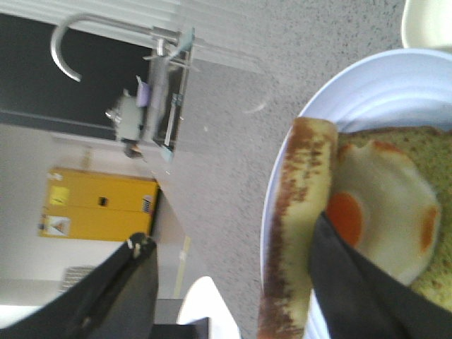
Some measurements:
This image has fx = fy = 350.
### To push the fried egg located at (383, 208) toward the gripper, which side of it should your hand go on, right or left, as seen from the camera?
right

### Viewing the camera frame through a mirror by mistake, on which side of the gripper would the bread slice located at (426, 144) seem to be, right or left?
left

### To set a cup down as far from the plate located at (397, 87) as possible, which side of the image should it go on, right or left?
left

